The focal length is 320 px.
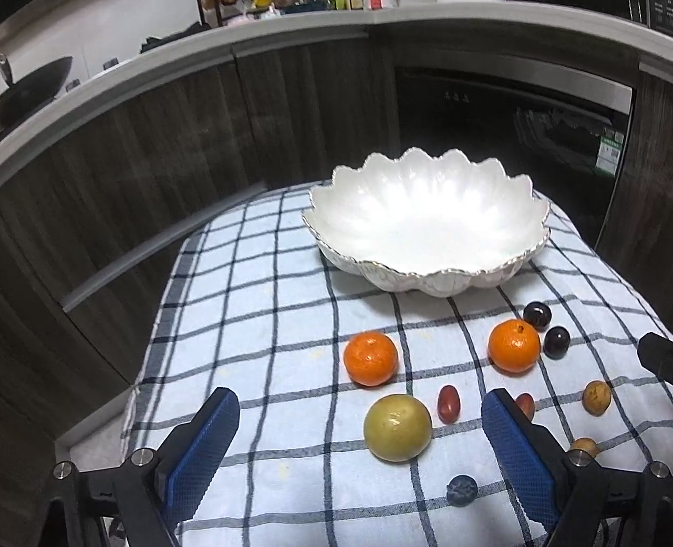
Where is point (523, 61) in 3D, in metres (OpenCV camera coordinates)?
(0.339, -0.415, 0.437)

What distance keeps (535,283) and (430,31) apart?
0.633 m

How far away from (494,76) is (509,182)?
334 mm

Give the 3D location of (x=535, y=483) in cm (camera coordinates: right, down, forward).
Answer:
(5.0, 5.2, 5.7)

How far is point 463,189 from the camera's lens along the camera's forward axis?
0.428m

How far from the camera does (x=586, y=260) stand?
310mm

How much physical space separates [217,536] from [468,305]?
0.307 meters

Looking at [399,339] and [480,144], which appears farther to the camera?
[480,144]

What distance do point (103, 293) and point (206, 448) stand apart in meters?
0.739

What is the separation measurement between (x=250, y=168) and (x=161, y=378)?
21.67 inches

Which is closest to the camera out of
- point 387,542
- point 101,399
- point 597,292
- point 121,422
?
point 387,542

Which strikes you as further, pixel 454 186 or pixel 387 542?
pixel 454 186

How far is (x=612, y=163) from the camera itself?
39.0 cm

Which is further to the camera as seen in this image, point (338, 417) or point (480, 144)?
point (480, 144)

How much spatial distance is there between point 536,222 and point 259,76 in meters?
0.618

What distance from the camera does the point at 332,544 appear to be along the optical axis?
156mm

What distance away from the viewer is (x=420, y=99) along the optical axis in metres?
0.718

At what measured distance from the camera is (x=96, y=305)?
610mm

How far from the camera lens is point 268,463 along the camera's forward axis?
8.27 inches

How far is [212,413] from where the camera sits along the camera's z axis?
0.280 feet

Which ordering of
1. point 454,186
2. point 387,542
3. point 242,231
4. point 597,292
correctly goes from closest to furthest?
point 387,542, point 597,292, point 454,186, point 242,231

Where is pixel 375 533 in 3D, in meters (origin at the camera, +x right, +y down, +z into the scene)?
(0.022, 0.168, 0.158)

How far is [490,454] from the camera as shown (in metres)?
0.186
